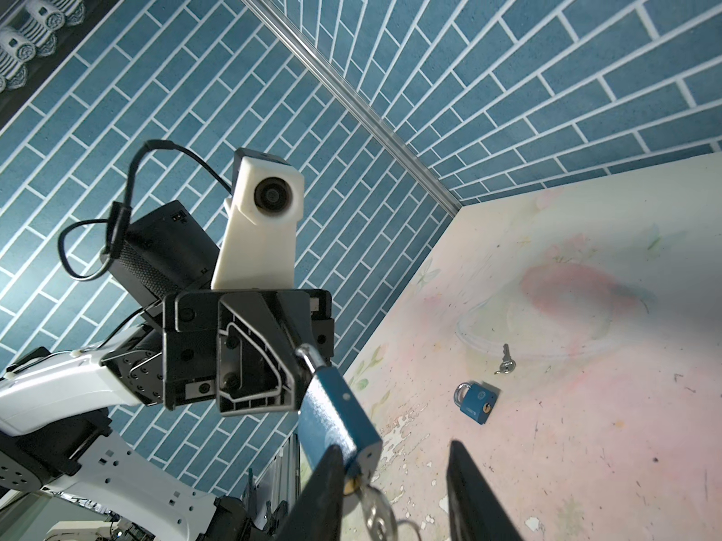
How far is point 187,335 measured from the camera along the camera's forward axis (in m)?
0.169

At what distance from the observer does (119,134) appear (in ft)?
2.302

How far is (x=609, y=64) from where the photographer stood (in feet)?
1.056

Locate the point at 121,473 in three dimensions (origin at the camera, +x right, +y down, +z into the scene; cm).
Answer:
(-30.1, 24.1, 40.8)

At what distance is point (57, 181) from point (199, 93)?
32.5cm

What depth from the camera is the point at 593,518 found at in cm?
20.4

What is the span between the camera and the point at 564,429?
25.9cm

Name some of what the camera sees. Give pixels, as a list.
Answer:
- key [372, 508]

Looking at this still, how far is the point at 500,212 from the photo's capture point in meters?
0.615

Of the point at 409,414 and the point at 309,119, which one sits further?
the point at 309,119

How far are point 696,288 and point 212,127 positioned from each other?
0.853 m

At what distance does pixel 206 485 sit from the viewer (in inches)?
31.10

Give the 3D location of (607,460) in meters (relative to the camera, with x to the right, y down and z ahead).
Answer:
(0.196, 0.142, 0.218)

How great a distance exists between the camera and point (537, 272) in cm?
41.5

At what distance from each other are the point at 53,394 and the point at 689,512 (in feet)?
1.616

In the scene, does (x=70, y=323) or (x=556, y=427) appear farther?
(x=70, y=323)

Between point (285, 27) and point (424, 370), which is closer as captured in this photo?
point (424, 370)

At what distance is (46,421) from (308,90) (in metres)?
0.726
